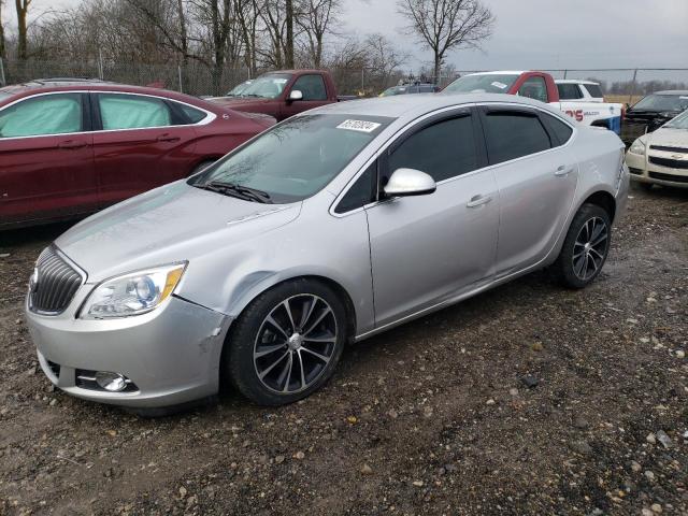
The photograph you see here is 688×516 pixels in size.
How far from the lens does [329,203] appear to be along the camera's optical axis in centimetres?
298

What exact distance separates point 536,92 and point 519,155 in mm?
6779

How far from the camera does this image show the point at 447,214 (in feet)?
11.0

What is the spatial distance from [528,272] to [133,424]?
2.80 m

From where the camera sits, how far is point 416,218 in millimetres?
3197

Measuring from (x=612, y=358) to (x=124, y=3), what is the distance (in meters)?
24.9

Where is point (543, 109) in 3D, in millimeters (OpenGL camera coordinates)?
(1510, 1128, -4184)

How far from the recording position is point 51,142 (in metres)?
5.28

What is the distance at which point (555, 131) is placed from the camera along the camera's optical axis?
13.7 feet

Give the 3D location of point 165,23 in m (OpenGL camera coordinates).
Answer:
(-7.08, 9.29, -21.84)

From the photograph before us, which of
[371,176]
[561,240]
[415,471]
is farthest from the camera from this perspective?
[561,240]

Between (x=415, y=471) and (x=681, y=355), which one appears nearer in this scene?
(x=415, y=471)

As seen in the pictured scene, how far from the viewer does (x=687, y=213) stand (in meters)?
7.13

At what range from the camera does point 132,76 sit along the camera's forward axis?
16.6 metres

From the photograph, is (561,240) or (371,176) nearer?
(371,176)

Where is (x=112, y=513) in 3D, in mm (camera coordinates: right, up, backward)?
(-943, -1039, -2248)

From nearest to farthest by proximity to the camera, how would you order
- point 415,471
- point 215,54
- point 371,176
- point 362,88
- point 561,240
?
point 415,471
point 371,176
point 561,240
point 215,54
point 362,88

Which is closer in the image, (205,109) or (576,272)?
(576,272)

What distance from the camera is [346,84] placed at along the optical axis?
25891mm

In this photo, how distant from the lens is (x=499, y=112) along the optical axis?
3.88m

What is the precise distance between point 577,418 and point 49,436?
2.64m

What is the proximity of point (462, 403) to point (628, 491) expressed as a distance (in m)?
0.87

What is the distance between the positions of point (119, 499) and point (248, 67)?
25.4 m
